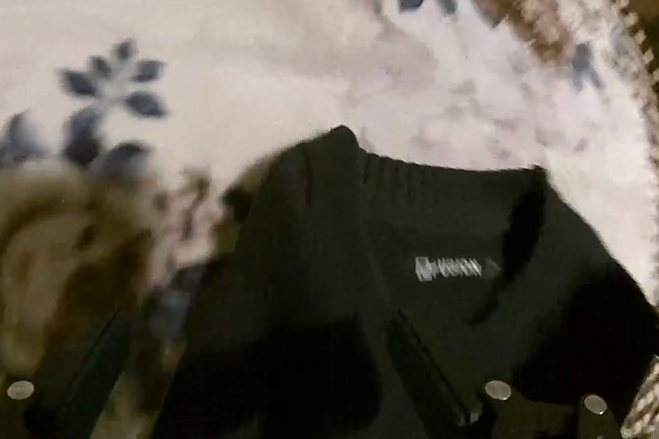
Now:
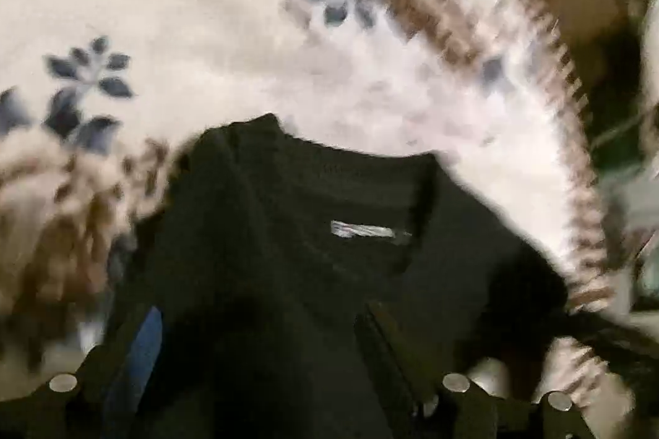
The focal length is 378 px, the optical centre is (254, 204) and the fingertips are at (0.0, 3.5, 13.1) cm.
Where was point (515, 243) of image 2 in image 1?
[608, 265]
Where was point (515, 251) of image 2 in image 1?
[607, 273]
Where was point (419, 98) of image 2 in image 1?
[510, 98]
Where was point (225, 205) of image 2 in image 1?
[289, 248]
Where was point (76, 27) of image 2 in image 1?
[95, 31]
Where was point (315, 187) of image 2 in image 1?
[398, 219]
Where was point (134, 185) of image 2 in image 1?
[171, 226]
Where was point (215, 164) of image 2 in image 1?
[280, 198]
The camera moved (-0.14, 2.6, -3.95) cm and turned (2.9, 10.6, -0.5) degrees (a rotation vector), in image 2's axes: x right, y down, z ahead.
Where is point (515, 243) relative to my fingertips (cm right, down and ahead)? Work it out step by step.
Match in image 1: (608, 265)
Lens distortion: too large to triangulate
Depth ≈ 26.1 cm
Right of the camera ≈ 21.8 cm
Down from the camera ≈ 3.3 cm
From the fingertips = (right, down, depth) − fingertips = (21.8, 3.3, 26.1) − (0.0, 3.5, 13.1) = (21.8, -0.2, 13.0) cm
If I closed now, would that point be between the fingertips? no
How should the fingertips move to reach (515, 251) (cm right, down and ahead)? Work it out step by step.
Match in image 1: (607, 273)
Lens distortion: too large to triangulate
Depth ≈ 26.0 cm
Right of the camera ≈ 21.7 cm
Down from the camera ≈ 3.9 cm
From the fingertips = (right, down, depth) − fingertips = (21.7, 3.9, 26.0) − (0.0, 3.5, 13.1) = (21.7, 0.4, 12.9) cm
If I closed now, would that point be between the fingertips? no
